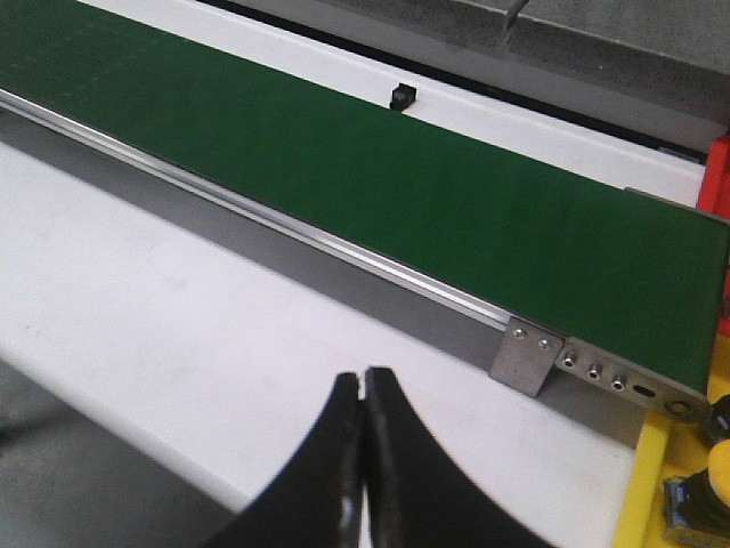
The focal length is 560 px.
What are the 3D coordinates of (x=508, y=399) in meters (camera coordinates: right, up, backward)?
(0.098, -0.092, -0.378)

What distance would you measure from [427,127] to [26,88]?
33.9cm

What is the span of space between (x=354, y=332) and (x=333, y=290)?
0.139 feet

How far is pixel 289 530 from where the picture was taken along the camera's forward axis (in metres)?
0.063

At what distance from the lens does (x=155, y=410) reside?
36.5 cm

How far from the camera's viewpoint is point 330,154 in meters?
0.433

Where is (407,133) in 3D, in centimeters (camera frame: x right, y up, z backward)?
(3.7, 10.3, -45.3)

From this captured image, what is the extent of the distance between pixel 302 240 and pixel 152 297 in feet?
0.420

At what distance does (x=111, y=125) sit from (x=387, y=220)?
0.239 meters

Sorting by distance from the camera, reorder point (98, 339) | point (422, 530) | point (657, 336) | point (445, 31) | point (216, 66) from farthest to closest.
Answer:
point (445, 31) → point (216, 66) → point (98, 339) → point (657, 336) → point (422, 530)

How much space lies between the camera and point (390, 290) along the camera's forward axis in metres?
0.437

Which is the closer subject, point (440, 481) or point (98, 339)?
point (440, 481)

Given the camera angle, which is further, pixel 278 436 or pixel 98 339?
pixel 98 339

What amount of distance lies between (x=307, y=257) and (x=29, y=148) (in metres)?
0.300

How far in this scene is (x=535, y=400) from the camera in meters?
0.378

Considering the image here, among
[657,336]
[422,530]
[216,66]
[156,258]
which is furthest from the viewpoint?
[216,66]

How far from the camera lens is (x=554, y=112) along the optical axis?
59.7 centimetres

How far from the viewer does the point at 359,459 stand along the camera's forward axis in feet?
0.281

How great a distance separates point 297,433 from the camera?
358mm

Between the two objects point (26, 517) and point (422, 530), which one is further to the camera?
point (26, 517)

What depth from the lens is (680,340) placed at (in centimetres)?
32.9

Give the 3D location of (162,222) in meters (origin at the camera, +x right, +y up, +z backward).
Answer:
(-0.169, 0.033, -0.478)

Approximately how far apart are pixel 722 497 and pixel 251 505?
0.287 meters
